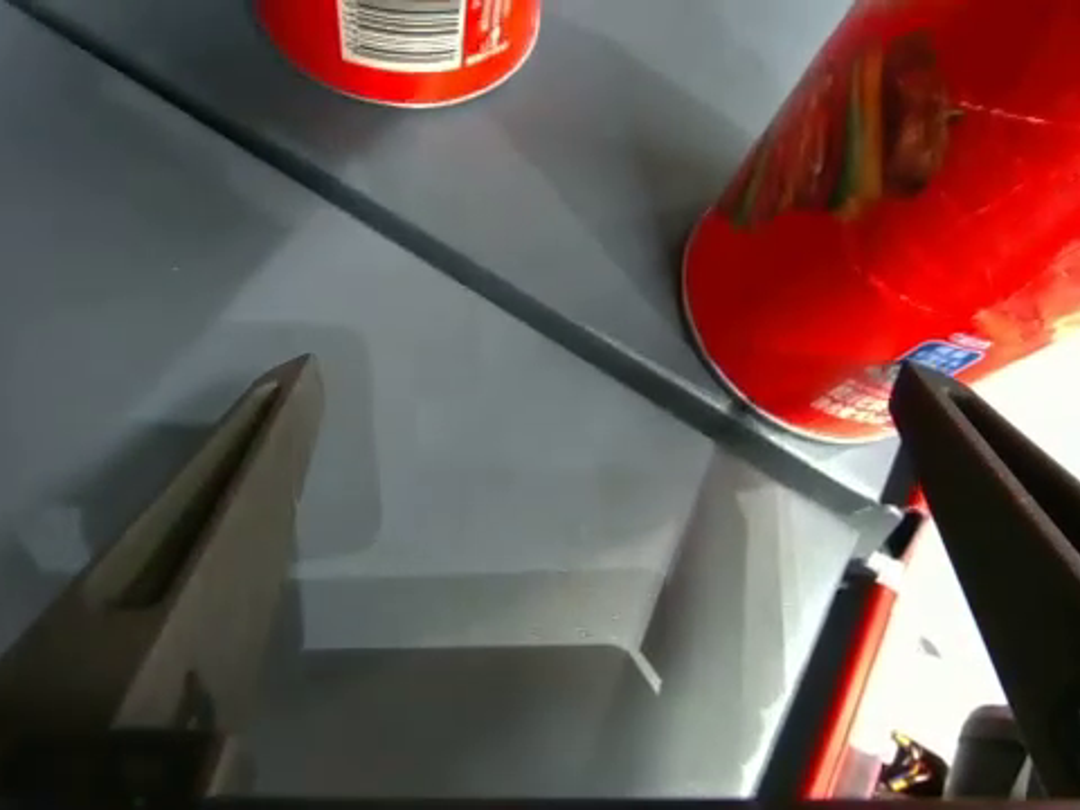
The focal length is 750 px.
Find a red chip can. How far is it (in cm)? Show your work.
Position in the image: (401, 52)
Edges: (286, 54), (527, 54)
Size in the image = 527 - 286 = 241 px
Real size ≈ 5.5 cm
Depth = focal length × real size / size in the image = 750 × 5.5 / 241 = 17.1 cm
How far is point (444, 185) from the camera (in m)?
0.169
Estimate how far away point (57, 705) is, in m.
0.067
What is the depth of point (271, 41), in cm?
17.4
